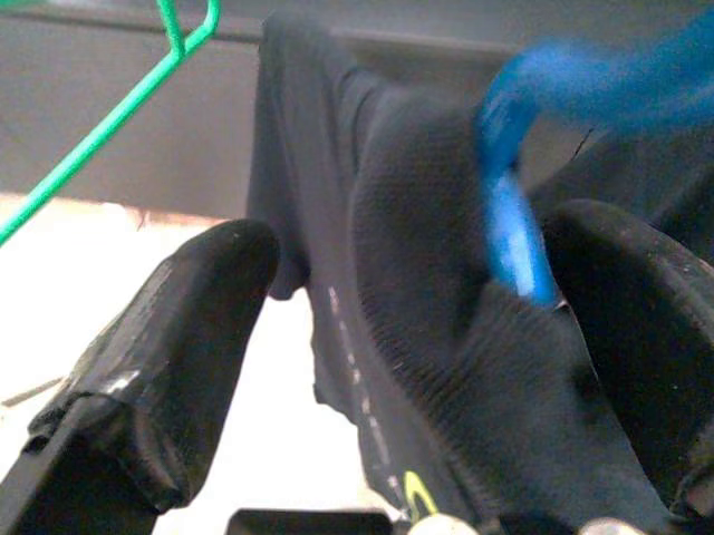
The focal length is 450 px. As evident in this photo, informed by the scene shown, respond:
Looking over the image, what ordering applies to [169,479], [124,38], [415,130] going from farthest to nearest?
[124,38] > [415,130] > [169,479]

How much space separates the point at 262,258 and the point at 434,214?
0.035 m

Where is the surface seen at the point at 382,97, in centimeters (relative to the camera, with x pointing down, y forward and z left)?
(-3.7, 9.9, -0.6)

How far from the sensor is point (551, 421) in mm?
77

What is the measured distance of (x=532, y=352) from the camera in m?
0.078

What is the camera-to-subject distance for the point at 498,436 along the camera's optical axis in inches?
3.02

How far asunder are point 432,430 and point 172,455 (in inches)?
1.64

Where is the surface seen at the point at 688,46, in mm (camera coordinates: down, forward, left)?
(-25, 52, -38)

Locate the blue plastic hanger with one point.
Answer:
(514, 240)

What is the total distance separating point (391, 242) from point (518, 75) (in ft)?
0.115

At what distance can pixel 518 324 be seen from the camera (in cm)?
7.9

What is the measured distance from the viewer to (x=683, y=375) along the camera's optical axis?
6.3 centimetres

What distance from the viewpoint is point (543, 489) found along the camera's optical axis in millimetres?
77

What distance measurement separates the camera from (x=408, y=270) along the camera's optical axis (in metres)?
0.083

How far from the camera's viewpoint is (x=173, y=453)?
0.198 ft

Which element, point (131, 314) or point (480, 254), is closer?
point (131, 314)

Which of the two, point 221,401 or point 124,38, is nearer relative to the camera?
point 221,401
